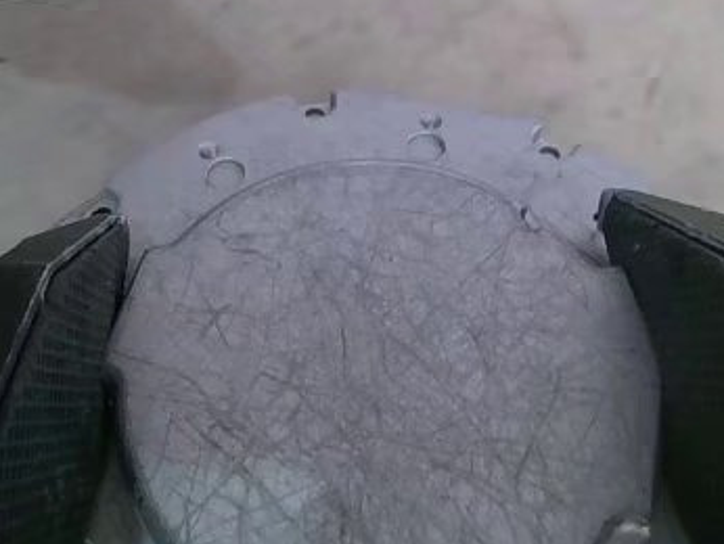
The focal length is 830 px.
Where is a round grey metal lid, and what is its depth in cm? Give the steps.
Pixel: (386, 365)
Endpoints: (122, 381), (655, 381)
Size in pixels = 655 - 122 = 533 px
Actual size ≈ 5.7 cm
Depth = focal length × actual size / size in pixels = 830 × 5.7 / 533 = 8.9 cm
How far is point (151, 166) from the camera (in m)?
0.112
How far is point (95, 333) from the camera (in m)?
0.089
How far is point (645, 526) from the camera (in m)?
0.080
